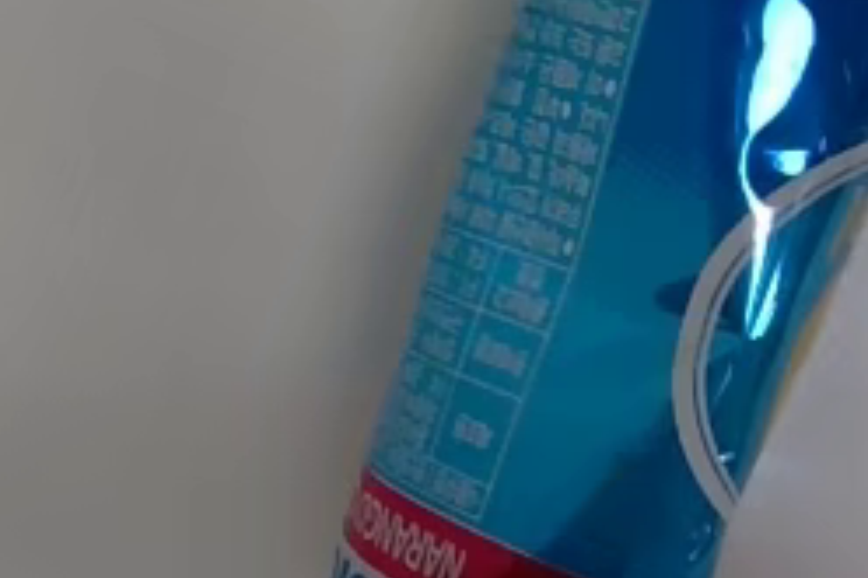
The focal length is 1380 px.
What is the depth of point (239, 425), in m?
0.23
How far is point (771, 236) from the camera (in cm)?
15.4
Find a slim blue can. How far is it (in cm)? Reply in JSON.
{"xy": [617, 457], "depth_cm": 16.3}
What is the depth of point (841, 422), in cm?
19.4
